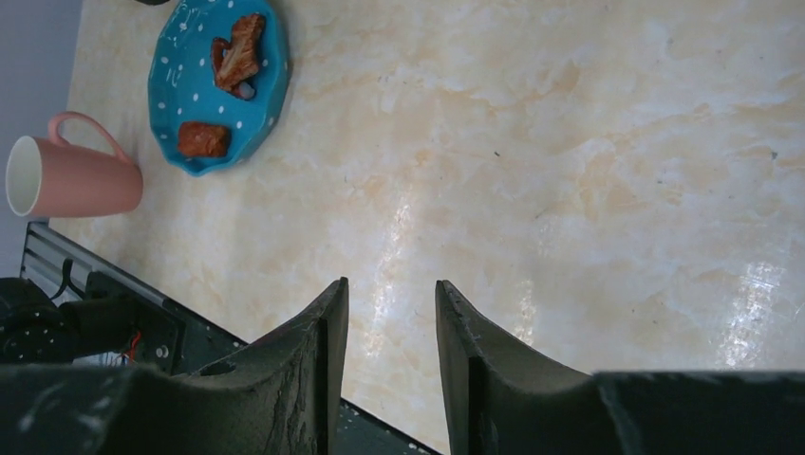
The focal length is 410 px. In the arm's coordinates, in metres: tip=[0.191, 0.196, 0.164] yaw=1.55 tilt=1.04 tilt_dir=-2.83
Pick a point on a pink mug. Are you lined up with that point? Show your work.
Pink mug: pixel (68, 182)
Spot straight below the gripper: (503, 277)
Error right in the picture ≈ -0.421 m
Error up in the picture ≈ 0.091 m
Picture right, in the arm's axes = (cos(yaw), sin(yaw)) = (cos(1.55), sin(1.55)) = (0.021, 1.000)
Picture up, in the arm's axes = (-sin(yaw), cos(yaw)) = (-1.000, 0.021)
Move = error right × picture right + error up × picture up = -0.421 × (0.021, 1.000) + 0.091 × (-1.000, 0.021) = (-0.100, -0.419) m
Goal = tip + move = (0.191, 0.196) + (-0.100, -0.419) = (0.091, -0.223) m
Length of the move = √((-0.100)² + (-0.419)²) = 0.431 m
Lined up (within 0.02 m)? 0.431 ≥ 0.02, so no
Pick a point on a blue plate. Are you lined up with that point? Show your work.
Blue plate: pixel (185, 97)
Spot straight below the gripper: (503, 277)
Error right in the picture ≈ -0.335 m
Error up in the picture ≈ 0.189 m
Picture right, in the arm's axes = (cos(yaw), sin(yaw)) = (cos(1.55), sin(1.55)) = (0.021, 1.000)
Picture up, in the arm's axes = (-sin(yaw), cos(yaw)) = (-1.000, 0.021)
Move = error right × picture right + error up × picture up = -0.335 × (0.021, 1.000) + 0.189 × (-1.000, 0.021) = (-0.196, -0.331) m
Goal = tip + move = (0.191, 0.196) + (-0.196, -0.331) = (-0.005, -0.135) m
Length of the move = √((-0.196)² + (-0.331)²) = 0.385 m
Lined up (within 0.02 m)? 0.385 ≥ 0.02, so no
